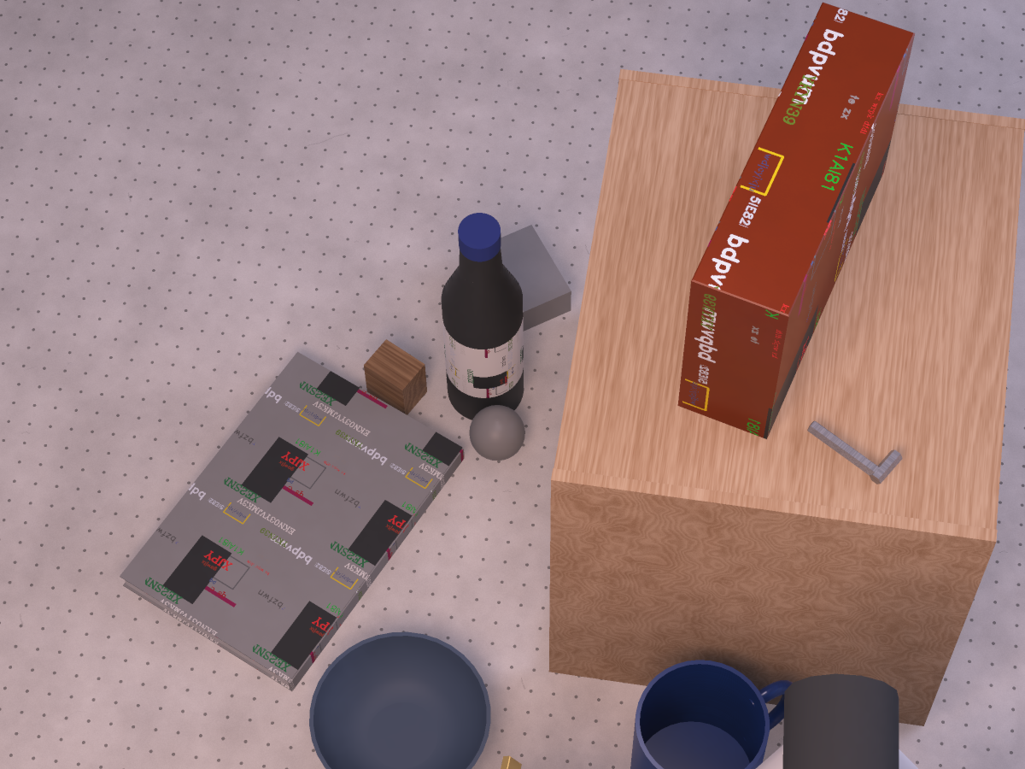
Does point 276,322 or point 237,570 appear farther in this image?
point 276,322

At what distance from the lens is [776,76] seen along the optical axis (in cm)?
203.9

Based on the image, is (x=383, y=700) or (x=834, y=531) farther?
(x=383, y=700)

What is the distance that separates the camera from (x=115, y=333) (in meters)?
1.925

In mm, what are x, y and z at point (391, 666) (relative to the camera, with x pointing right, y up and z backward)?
(-88, -206, -1769)

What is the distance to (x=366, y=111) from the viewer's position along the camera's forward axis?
2.026 m

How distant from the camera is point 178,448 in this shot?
1.876 metres

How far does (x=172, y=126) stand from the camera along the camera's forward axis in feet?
6.629

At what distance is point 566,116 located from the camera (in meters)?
2.022

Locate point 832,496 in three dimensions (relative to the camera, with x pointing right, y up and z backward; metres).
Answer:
(0.198, -0.069, -1.499)

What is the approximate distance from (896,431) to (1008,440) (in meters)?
0.380

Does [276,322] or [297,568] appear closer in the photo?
[297,568]

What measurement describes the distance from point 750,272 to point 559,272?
52.7cm

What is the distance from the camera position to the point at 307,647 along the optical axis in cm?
177.6

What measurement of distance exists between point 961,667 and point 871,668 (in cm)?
12.8

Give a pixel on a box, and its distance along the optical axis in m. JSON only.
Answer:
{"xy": [792, 220], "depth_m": 1.414}

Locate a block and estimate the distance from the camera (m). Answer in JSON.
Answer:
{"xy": [395, 377], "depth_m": 1.853}

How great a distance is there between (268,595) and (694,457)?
42.4 centimetres

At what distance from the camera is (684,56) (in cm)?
205.0
